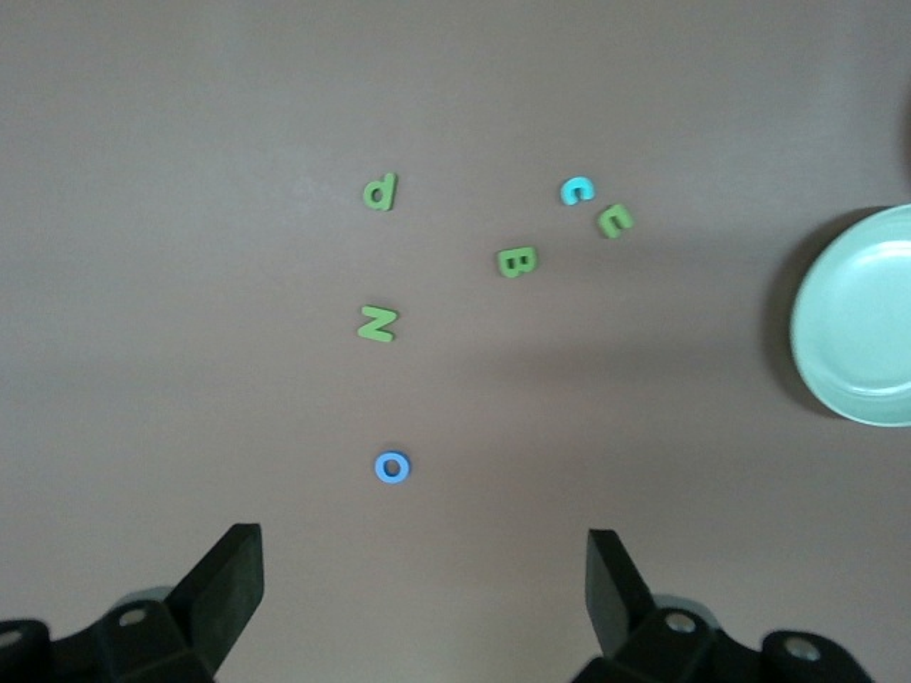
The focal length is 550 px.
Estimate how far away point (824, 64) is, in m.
0.459
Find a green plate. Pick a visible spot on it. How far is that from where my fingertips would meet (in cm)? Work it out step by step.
Where the fingertips would meet: pixel (425, 556), depth ≈ 16.4 cm
Green plate: pixel (851, 306), depth ≈ 49.7 cm
Forward = object depth − fingertip depth = 49.7 − 16.4 = 33.3 cm
Right of the fingertips ≈ 36.6 cm
Down from the fingertips ≈ -10.0 cm
Straight-line distance = √(forward² + right² + down²) = √(33.3² + 36.6² + (-10.0)²) = 50.5 cm
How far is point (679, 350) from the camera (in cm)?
51.4
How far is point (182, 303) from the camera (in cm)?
51.5
